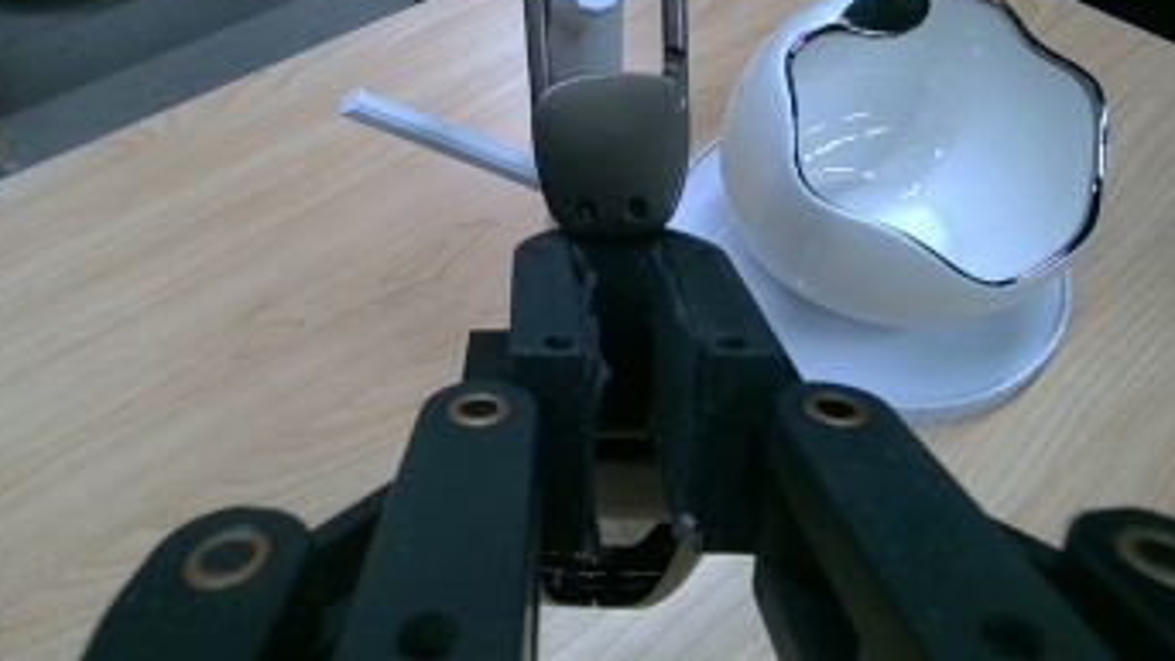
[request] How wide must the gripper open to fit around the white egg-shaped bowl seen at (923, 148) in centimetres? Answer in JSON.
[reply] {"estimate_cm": 12.4}
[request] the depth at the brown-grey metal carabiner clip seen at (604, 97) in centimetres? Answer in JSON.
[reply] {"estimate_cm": 11.0}
